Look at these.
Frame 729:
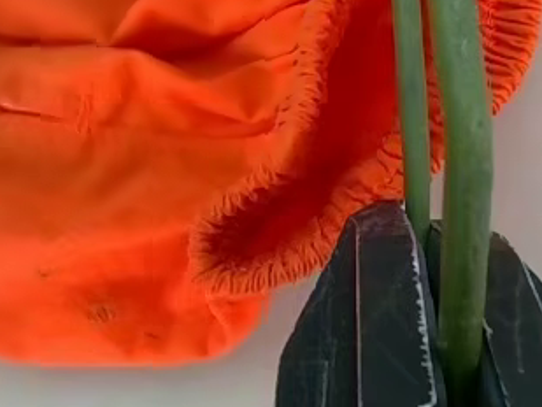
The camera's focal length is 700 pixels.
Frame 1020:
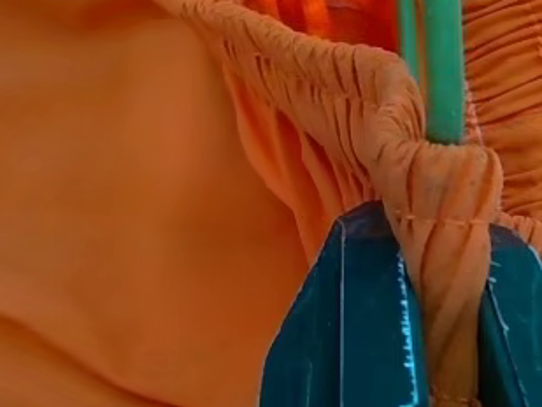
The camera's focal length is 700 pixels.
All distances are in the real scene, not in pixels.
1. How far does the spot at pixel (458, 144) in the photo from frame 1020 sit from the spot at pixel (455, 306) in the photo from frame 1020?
19 mm
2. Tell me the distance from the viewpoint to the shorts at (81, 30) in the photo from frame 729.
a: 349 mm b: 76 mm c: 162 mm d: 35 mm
c: 162 mm
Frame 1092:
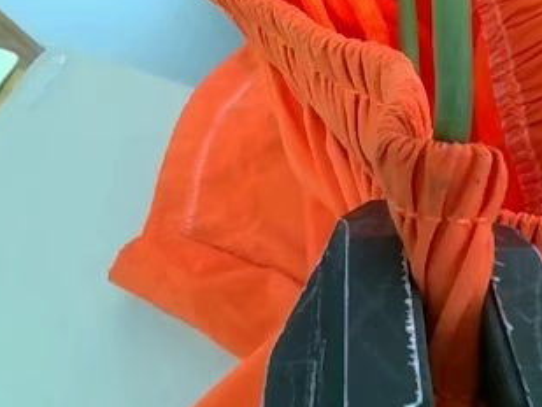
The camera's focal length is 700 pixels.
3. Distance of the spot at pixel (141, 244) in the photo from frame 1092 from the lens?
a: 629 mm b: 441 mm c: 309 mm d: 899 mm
c: 309 mm
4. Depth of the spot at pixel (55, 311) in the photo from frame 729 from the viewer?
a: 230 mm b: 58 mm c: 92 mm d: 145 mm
d: 145 mm
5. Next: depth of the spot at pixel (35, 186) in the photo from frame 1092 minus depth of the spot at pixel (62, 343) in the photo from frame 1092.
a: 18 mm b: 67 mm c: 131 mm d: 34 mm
b: 67 mm
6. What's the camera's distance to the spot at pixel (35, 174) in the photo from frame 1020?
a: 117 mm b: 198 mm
b: 198 mm
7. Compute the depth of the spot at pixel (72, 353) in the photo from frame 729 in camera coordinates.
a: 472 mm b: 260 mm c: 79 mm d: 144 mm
d: 144 mm
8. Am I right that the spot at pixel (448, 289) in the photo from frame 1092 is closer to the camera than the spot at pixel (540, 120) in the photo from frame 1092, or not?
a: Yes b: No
a: Yes
